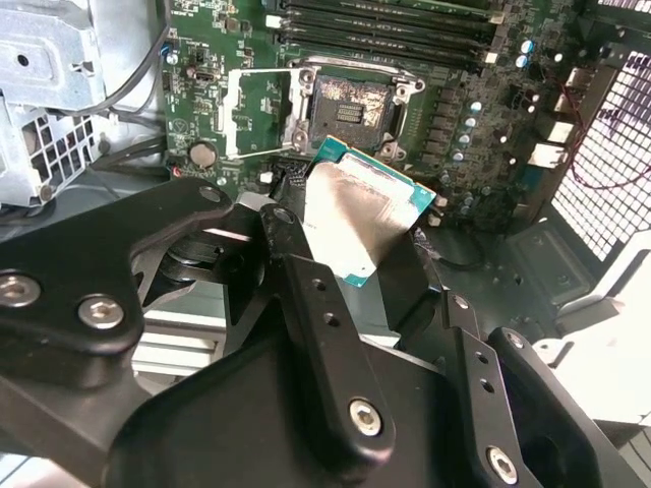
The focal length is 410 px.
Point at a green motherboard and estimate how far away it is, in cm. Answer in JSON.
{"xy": [434, 86], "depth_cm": 29.9}
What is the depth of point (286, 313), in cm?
8.2
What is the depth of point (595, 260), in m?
0.258
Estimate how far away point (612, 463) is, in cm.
8.4
